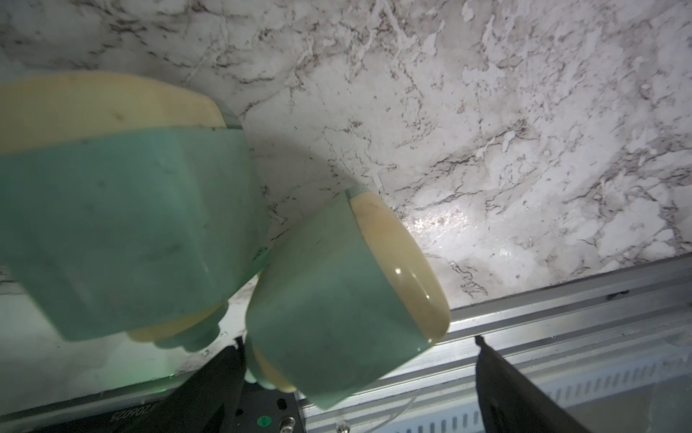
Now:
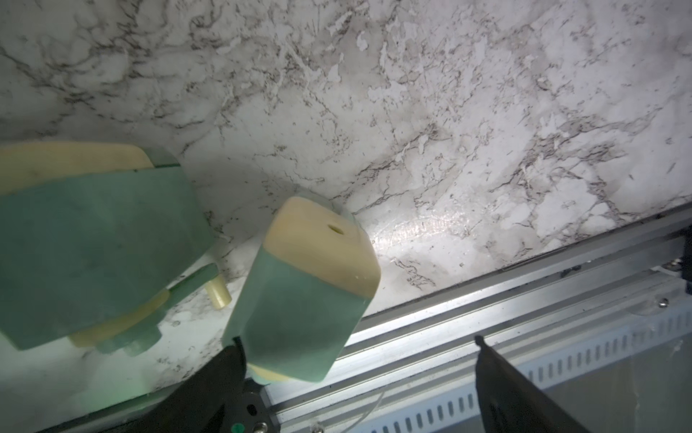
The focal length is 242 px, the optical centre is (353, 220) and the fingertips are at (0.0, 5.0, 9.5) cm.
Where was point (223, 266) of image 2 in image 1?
[271, 249]
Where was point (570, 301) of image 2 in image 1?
[612, 325]
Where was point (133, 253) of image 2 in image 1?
[216, 234]
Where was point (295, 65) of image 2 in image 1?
[388, 26]
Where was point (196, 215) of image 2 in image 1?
[257, 190]
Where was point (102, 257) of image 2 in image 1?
[186, 237]
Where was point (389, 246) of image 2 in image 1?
[449, 248]
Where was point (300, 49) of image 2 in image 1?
[398, 8]
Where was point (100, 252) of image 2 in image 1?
[185, 231]
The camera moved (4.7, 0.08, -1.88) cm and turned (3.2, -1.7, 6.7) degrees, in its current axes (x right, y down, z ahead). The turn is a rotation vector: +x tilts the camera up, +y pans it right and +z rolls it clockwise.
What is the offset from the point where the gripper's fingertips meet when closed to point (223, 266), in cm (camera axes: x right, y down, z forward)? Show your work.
Match in image 1: (271, 249)
Lens distortion: small
Corrected for the turn = (271, 249) rotated by (-3.2, 1.7, -6.7) degrees = (283, 271)
Shift in x = 283 - 223 = 60 px
Pixels from centre = 283 - 353 = -70 px
Depth = (focal length * move right - pixels from centre * move ahead) / shift = (242 * 4.7 - (-70) * (-1.88)) / 60 = (1137.4 - 131.6) / 60 = 1005.8 / 60 = 16.8 cm
Right of the camera: about -9.0 cm
Down from the camera: about 3.0 cm
Offset = (right, down, depth) - fingertips = (-9.0, 3.0, 16.8) - (0.0, 5.0, 9.5) = (-9.0, -2.0, 7.3) cm
If I closed now, would that point be between the fingertips? no
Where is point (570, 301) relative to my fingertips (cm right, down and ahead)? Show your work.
Match in image 1: (612, 325)
Lens distortion: small
Corrected for the turn = (612, 325) rotated by (-3.2, 1.7, -6.7) degrees = (646, 312)
Shift in x = 646 - 570 = 76 px
Pixels from centre = 646 - 353 = 293 px
Depth = (focal length * move right - pixels from centre * move ahead) / shift = (242 * 4.7 - 293 * (-1.88)) / 76 = (1137.4 - (-550.84)) / 76 = 1688.24 / 76 = 22.2 cm
Right of the camera: about 20.0 cm
Down from the camera: about 7.0 cm
Offset = (right, down, depth) - fingertips = (20.0, 7.0, 22.2) - (0.0, 5.0, 9.5) = (20.0, 2.0, 12.7) cm
If I closed now, would that point be between the fingertips? no
